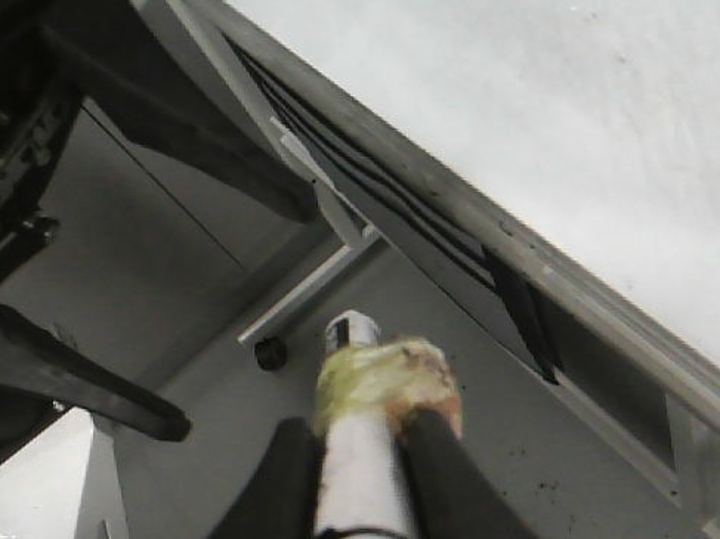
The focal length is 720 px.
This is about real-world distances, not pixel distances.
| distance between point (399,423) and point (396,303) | 49 inches |
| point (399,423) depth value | 4 inches |
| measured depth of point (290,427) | 4 inches |
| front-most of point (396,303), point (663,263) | point (663,263) |
